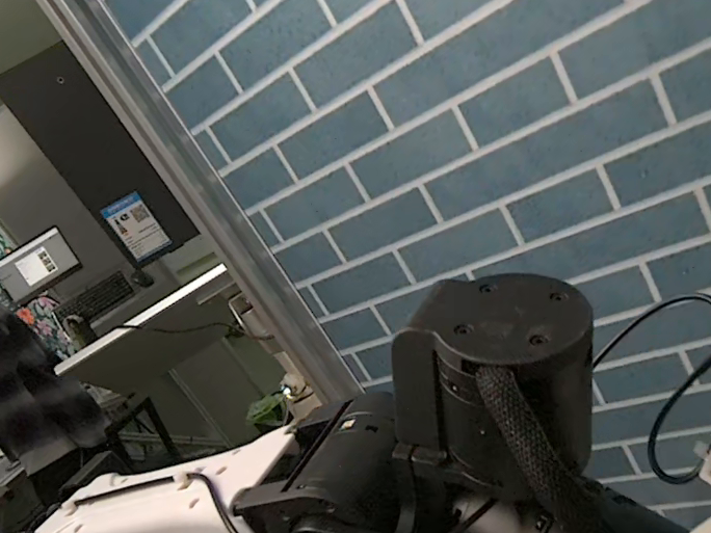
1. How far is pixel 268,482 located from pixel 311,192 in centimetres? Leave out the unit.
39.4
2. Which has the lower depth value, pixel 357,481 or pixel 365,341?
pixel 357,481
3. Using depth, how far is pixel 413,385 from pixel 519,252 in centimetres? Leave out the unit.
36.2
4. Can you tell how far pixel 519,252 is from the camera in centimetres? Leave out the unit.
58.4
